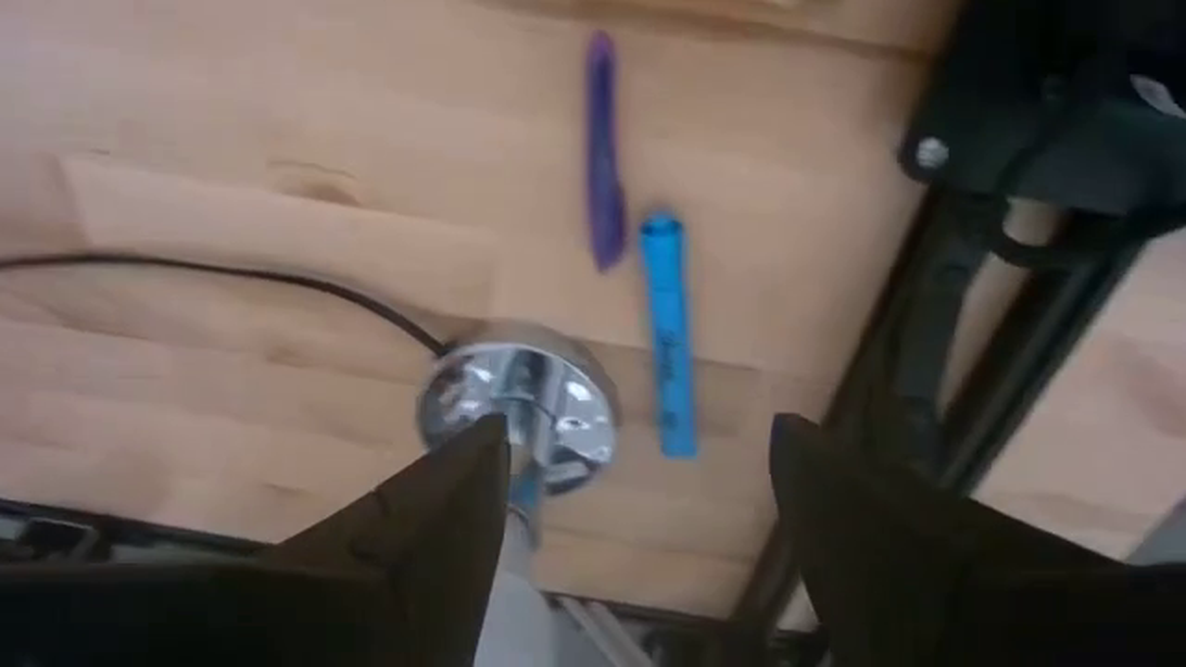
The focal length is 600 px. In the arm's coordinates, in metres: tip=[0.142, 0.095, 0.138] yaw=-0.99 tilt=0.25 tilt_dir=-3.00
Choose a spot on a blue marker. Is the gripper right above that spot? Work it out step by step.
Blue marker: pixel (660, 241)
Spot straight below the gripper: (656, 172)
Gap right in the picture ≈ 0.003 m
Gap up in the picture ≈ -0.024 m
Picture right, in the arm's axes = (cos(yaw), sin(yaw)) = (cos(-0.99), sin(-0.99)) = (0.549, -0.836)
Picture up, in the arm's axes = (-sin(yaw), cos(yaw)) = (0.836, 0.549)
Move = gap right * picture right + gap up * picture up = 0.003 * (0.549, -0.836) + (-0.024) * (0.836, 0.549) = (-0.018, -0.016) m
New position = tip + move = (0.142, 0.095) + (-0.018, -0.016) = (0.124, 0.079) m
Length of the move = sqrt((-0.018)^2 + (-0.016)^2) = 0.024 m
Lined up (within 0.02 m)? 0.024 >= 0.02, so no
